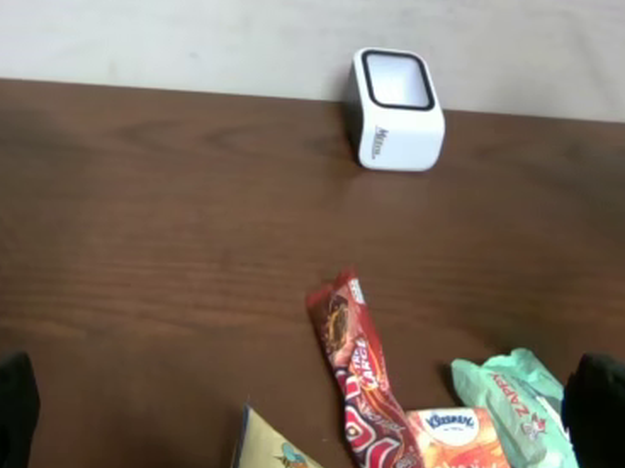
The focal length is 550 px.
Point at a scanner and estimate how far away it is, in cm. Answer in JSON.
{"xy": [398, 111], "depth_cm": 54.7}
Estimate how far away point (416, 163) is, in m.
0.569
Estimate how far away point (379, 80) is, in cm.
57.1
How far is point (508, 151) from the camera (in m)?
0.651
